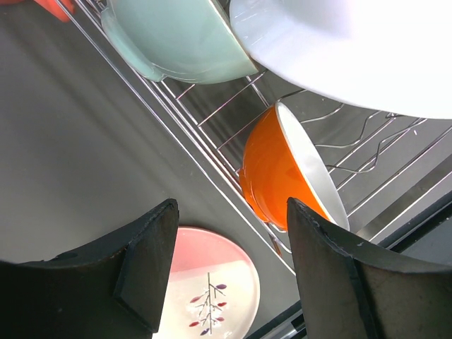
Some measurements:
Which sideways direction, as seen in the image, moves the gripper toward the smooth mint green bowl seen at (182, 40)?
Left
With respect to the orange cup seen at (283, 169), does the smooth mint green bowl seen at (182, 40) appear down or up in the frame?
Up
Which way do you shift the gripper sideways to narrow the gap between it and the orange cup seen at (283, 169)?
Right
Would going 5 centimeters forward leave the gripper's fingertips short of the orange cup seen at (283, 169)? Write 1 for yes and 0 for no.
0
